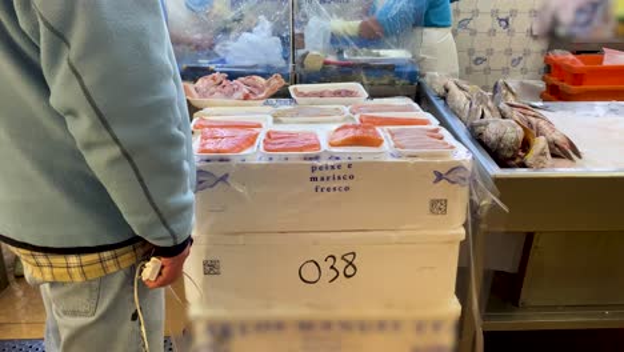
Q: how long is the styrofoam box at pixel (323, 271) actually, not in the image
Reply in plain English.
A: Roughly 2.0 ft at its longest.
Q: How far off is the fish head at pixel (499, 136) from whoever took this picture? Reply in plain English.
A: About 6.5 ft from the camera.
Q: The white plastic tray at pixel (403, 116) — how long is it? Reply in plain English.
A: I'd guess 0.7 ft.
Q: Between the raw fish fillet at pixel (392, 120) and the styrofoam box at pixel (323, 271), how far is it? Reply in plain English.
A: Estimated: 1.3 ft.
